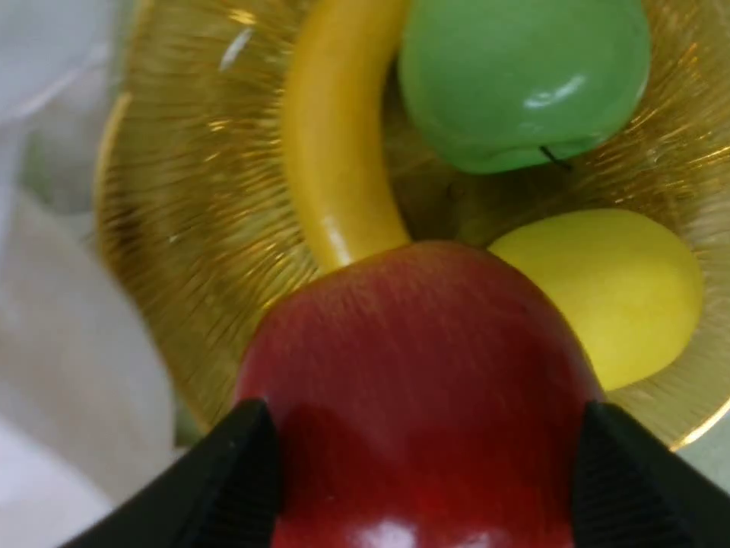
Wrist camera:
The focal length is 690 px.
depth to the surface at (710,281)	24.7 cm
3D dist the surface at (644,291) to the surface at (584,109)	6.5 cm
depth at the surface at (662,147)	25.0 cm
the surface at (644,291) depth (from camera)	22.0 cm
the surface at (575,102) or the surface at (417,158) farther away	the surface at (417,158)
deeper of the surface at (161,72) and the surface at (584,109)	the surface at (161,72)
the surface at (662,147) / the surface at (417,158) distance	9.1 cm
